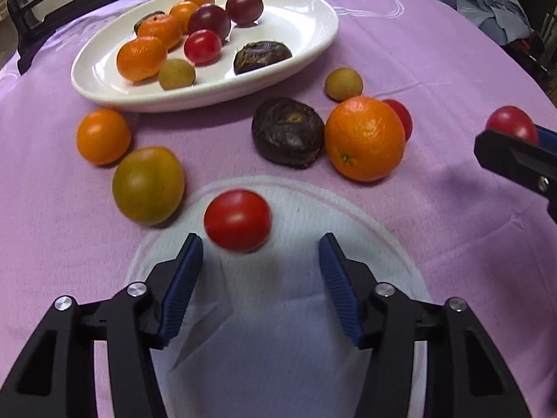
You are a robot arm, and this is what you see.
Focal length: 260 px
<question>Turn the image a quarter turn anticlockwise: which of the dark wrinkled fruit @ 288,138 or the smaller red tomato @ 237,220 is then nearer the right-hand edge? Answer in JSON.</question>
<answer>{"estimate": "the smaller red tomato"}</answer>
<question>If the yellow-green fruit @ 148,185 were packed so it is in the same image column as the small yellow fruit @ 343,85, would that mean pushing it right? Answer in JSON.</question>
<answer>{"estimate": "yes"}</answer>
